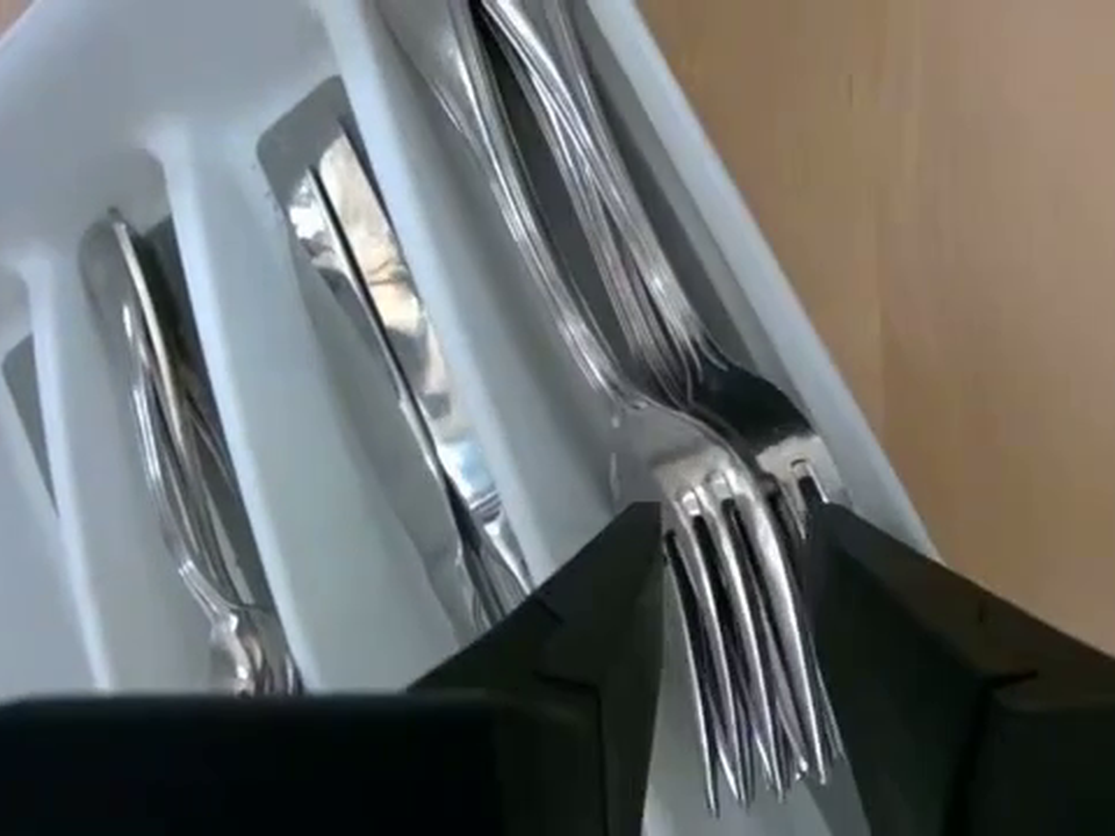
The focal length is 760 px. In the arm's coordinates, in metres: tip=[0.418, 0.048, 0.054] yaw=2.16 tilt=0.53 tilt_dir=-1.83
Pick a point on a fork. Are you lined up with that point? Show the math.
Fork: at (723, 639)
Going straight down, the gripper lands at: (782, 525)
Error right in the image ~ -0.010 m
Error up in the image ~ -0.021 m
Image right, in the arm's axes = (cos(yaw), sin(yaw)) = (cos(2.16), sin(2.16)) = (-0.556, 0.831)
Image up, in the arm's axes = (-sin(yaw), cos(yaw)) = (-0.831, -0.556)
Move = error right * image right + error up * image up = -0.010 * (-0.556, 0.831) + (-0.021) * (-0.831, -0.556) = (0.023, 0.003) m
New position = tip + move = (0.418, 0.048) + (0.023, 0.003) = (0.441, 0.051) m
Distance to move = sqrt(0.023**2 + 0.003**2) = 0.023 m
Lined up (within 0.02 m)? 0.023 >= 0.02, so no
